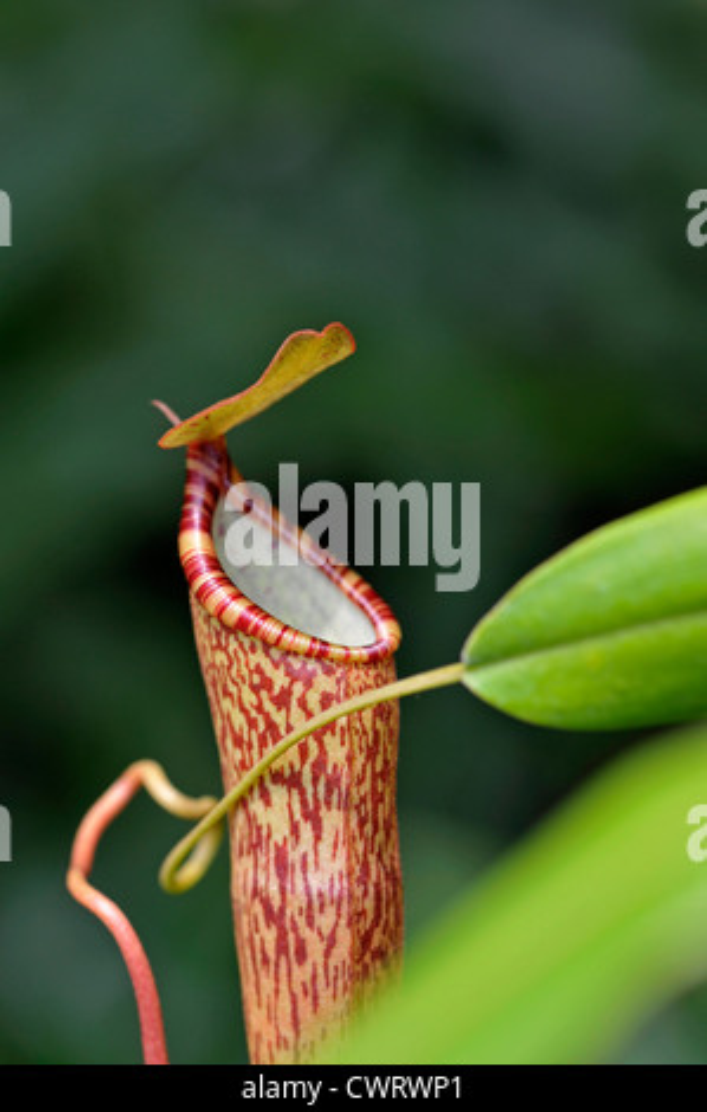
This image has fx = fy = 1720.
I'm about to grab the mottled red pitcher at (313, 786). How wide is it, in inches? 1.4 in
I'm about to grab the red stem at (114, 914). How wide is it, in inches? 0.2 in
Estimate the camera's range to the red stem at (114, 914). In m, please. 0.360 m
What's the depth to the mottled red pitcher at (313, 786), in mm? 341 mm
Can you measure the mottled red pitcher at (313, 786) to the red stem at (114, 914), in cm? 5.5 cm
